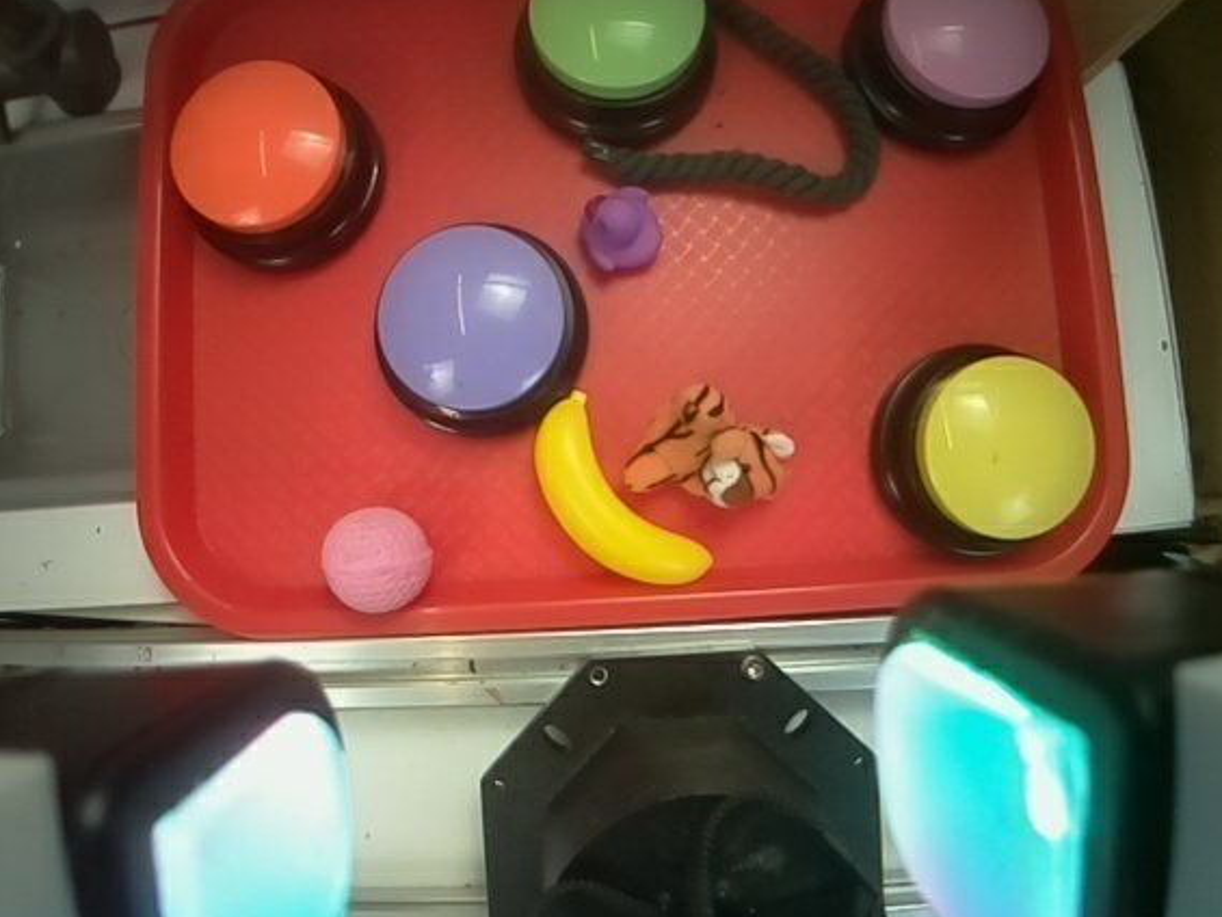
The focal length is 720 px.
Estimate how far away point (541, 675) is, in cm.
28.8
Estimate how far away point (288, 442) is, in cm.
29.3
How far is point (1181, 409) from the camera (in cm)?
31.0
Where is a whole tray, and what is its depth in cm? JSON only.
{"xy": [267, 386], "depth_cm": 29.5}
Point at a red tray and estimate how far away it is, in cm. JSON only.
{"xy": [267, 572], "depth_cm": 28.9}
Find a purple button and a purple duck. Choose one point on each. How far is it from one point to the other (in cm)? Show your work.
Purple button: at (479, 323), depth ≈ 27.2 cm
Purple duck: at (619, 232), depth ≈ 28.1 cm
Difference in the image plane ≈ 6.5 cm
Depth difference = 28.1 - 27.2 = 0.9 cm
Distance = √(difference in the image plane² + depth difference²) = √(6.5² + 0.9²) = 6.6 cm
